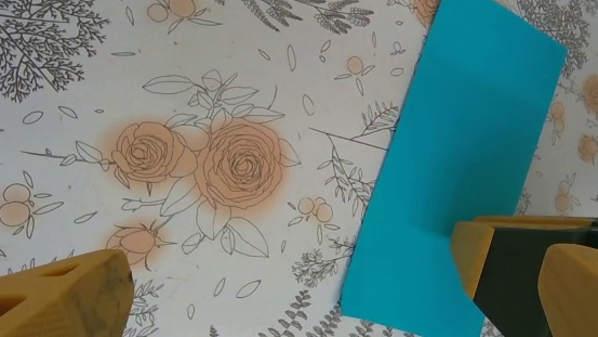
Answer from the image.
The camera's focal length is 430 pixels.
<question>How far must I push the gripper forward so the fingertips line up with the blue paper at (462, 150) in millimeters? Just the number.</question>
<answer>146</answer>
<question>In the photo, does the blue paper appear to the left of the hand? Write 1 for yes and 0 for no.</question>
<answer>0</answer>
